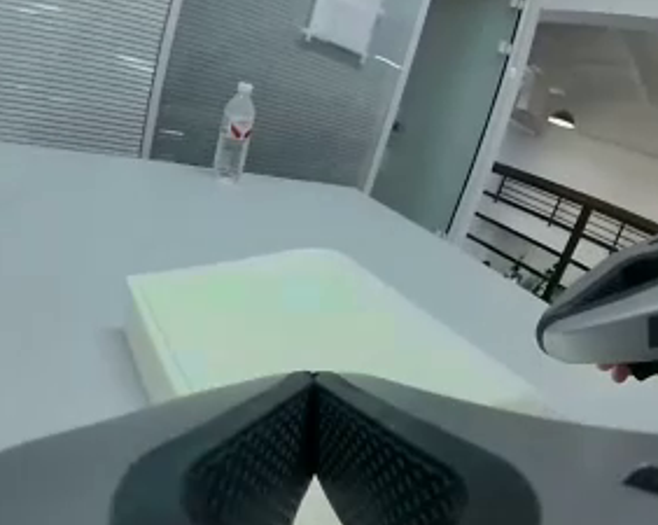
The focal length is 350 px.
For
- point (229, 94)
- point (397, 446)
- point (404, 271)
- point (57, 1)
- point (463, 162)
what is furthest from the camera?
point (463, 162)

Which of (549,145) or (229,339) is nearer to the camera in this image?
(229,339)

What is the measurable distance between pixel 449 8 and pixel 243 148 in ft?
5.24

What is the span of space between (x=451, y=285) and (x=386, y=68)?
1254 millimetres

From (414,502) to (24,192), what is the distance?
603mm

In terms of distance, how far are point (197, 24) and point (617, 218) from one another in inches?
92.56

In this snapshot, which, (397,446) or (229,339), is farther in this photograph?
(229,339)

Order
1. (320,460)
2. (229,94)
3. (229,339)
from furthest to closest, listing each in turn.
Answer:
(229,94), (229,339), (320,460)

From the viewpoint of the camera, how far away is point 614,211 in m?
1.75

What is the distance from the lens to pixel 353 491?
92 mm

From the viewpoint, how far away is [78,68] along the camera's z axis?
2.828ft

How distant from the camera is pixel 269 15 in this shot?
108.5 centimetres

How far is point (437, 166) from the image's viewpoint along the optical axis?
2.02 m

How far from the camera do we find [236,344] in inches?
9.51

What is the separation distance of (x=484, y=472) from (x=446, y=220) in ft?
7.62

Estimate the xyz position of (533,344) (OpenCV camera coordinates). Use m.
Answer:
(0.293, 0.125, 0.476)

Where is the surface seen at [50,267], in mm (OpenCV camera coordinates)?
(-292, 14, 314)

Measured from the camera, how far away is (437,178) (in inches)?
81.08

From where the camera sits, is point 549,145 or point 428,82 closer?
point 428,82

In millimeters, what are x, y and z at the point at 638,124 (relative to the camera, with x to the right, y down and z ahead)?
(3469, -1387, 3008)

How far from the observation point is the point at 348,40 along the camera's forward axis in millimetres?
1285

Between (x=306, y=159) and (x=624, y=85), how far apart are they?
12.206ft

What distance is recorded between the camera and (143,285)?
10.20 inches
